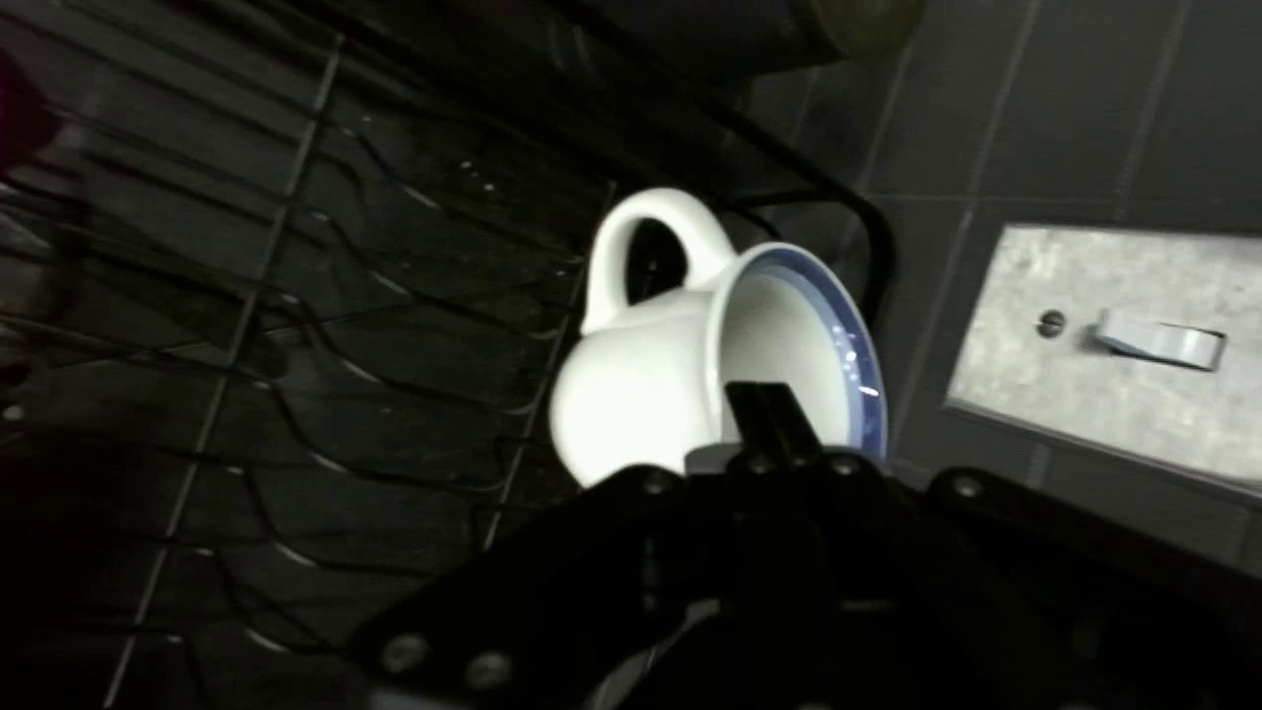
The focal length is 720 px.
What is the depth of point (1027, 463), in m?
0.22
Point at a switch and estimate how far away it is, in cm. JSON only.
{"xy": [1162, 340], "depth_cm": 19.6}
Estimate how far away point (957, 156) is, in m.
0.27
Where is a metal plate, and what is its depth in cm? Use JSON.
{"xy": [1104, 399], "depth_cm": 20.6}
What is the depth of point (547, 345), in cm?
29.7
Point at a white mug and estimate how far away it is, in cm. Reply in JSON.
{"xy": [656, 379], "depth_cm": 22.7}
